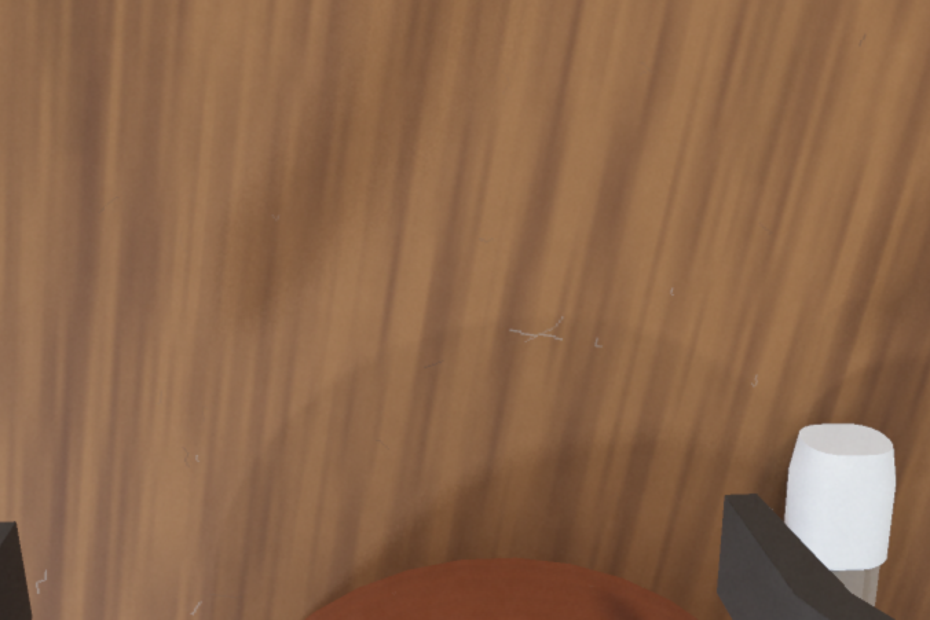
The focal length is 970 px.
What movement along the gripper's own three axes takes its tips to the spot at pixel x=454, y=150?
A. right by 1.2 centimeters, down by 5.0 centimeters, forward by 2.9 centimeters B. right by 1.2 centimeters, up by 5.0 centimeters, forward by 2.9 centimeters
B

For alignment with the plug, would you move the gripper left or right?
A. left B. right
B

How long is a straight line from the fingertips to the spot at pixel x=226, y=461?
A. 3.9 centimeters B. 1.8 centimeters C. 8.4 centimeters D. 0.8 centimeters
A

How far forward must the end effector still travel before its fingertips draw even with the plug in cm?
1.5 centimeters

